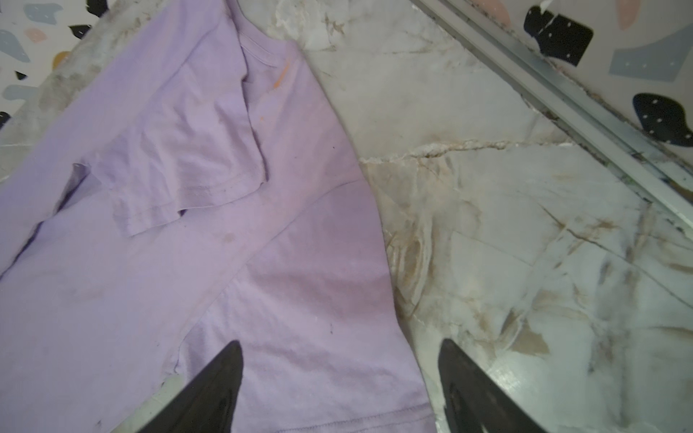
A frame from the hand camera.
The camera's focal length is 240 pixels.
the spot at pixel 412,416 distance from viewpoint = 16.4 cm
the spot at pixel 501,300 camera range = 16.1 cm
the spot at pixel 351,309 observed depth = 18.6 cm
